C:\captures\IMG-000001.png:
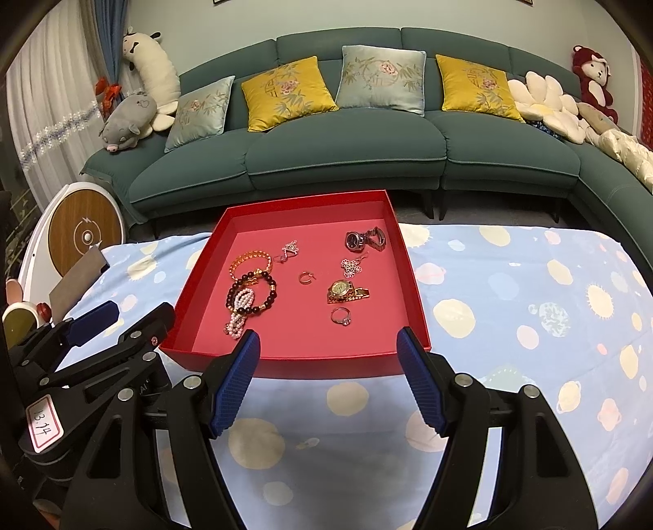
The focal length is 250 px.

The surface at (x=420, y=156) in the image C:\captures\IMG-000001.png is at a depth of 0.73 meters.
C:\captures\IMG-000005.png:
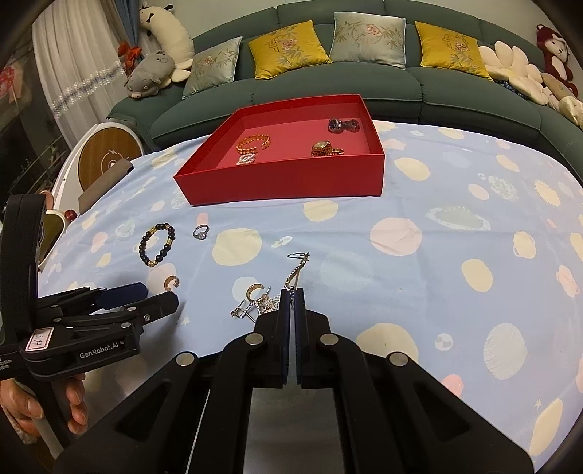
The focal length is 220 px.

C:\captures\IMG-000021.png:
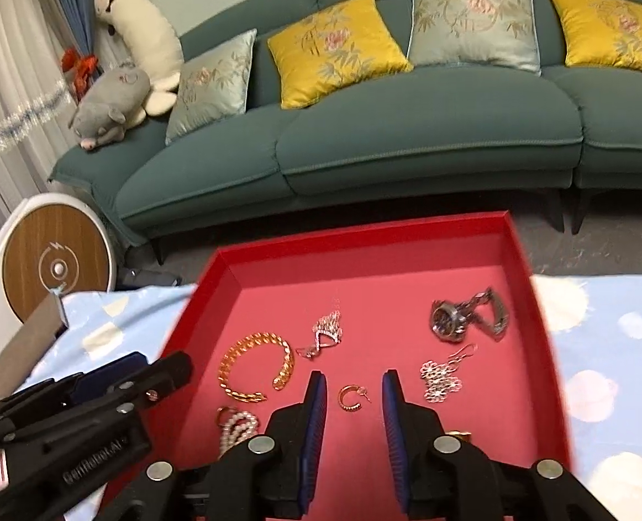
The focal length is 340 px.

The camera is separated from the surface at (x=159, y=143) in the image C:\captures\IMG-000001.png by 1.09 meters.
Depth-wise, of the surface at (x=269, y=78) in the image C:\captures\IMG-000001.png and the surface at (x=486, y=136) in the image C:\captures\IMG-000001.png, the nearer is the surface at (x=486, y=136) in the image C:\captures\IMG-000001.png.
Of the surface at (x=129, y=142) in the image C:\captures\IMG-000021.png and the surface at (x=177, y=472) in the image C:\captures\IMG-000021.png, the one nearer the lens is the surface at (x=177, y=472) in the image C:\captures\IMG-000021.png.
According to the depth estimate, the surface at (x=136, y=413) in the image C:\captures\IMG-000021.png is 0.10 meters from the camera.
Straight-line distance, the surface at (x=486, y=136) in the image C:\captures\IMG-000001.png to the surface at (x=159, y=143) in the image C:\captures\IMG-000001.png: 1.61 meters.
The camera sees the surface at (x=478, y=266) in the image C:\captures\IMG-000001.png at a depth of 0.27 meters.
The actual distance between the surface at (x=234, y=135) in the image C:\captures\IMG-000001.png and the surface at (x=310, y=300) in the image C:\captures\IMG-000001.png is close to 1.02 meters.
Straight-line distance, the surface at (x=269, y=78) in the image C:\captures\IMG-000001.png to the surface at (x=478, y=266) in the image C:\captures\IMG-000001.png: 1.25 meters.
